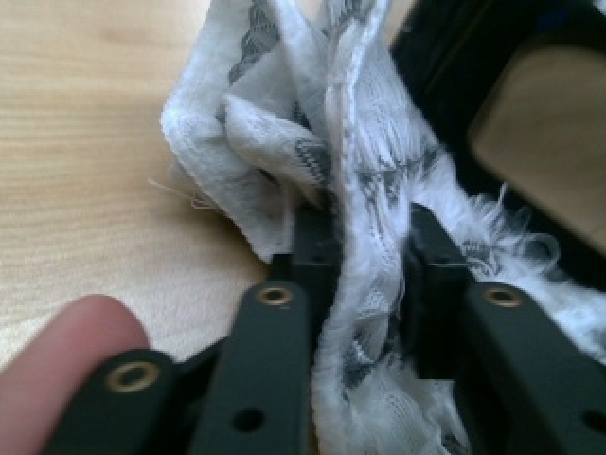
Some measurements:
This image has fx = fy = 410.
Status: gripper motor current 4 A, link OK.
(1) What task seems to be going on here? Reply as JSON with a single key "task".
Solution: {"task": "gripping a piece of cloth"}
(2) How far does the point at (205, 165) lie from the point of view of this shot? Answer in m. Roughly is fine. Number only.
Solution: 0.10
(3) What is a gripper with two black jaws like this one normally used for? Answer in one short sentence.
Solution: It is normally used for grasping and holding objects.
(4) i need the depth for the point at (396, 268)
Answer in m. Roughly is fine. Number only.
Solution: 0.09
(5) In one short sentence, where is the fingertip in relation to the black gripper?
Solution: The fingertip is next to the gripper, on its left side.
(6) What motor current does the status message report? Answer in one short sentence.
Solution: The status message reports a gripper motor current of 4 A.
